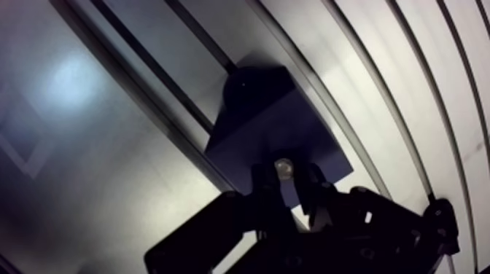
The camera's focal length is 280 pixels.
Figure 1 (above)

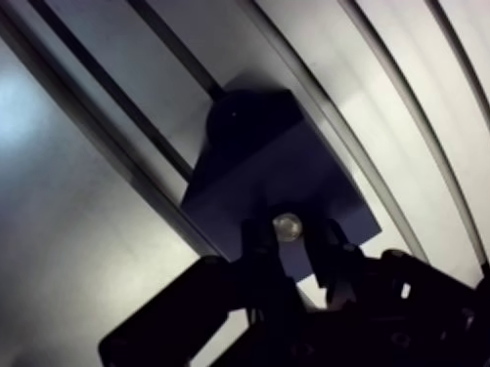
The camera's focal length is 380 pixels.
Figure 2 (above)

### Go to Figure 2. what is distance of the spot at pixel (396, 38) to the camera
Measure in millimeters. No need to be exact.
209 mm

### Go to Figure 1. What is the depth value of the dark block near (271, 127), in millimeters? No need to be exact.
175 mm

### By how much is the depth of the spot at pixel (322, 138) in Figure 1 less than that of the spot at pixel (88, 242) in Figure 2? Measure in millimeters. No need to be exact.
88 mm

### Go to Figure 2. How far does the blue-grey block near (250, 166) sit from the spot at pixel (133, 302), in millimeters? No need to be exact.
183 mm

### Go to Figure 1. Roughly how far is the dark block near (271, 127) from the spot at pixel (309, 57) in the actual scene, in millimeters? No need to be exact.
84 mm

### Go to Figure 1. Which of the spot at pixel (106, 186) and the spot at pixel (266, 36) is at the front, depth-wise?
The spot at pixel (266, 36)

